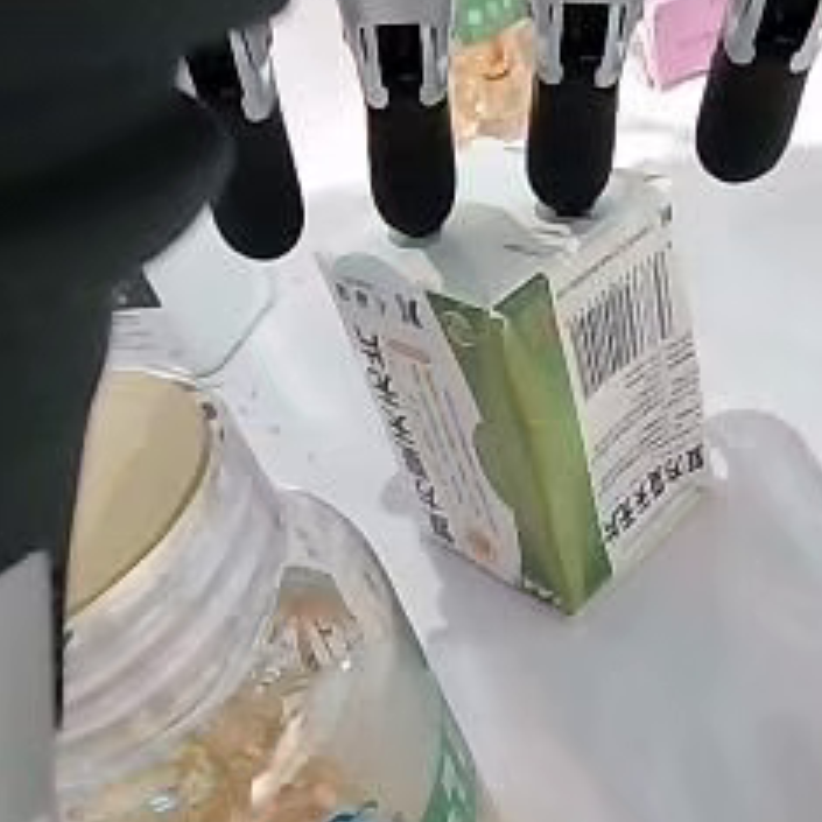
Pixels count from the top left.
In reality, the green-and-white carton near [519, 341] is 5cm wide.
